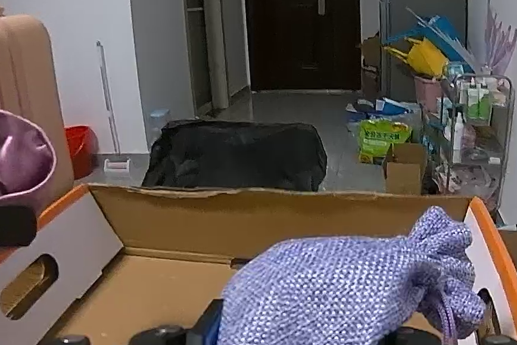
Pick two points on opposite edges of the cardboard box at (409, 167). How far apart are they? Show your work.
Actual size ≈ 19.3 cm
Opposite edges: (383, 166), (425, 169)
Apparent size = √((425 − 383)² + (169 − 166)²) = 42 px
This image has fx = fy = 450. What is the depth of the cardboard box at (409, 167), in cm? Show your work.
Depth = focal length × actual size / apparent size = 450 × 19.3 / 42 = 206.8 cm
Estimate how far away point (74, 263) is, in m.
0.33
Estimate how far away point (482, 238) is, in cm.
27.5
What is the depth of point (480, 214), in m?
0.29
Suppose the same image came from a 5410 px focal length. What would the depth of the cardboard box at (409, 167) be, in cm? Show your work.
Depth = focal length × actual size / apparent size = 5410 × 19.3 / 42 = 2486.0 cm
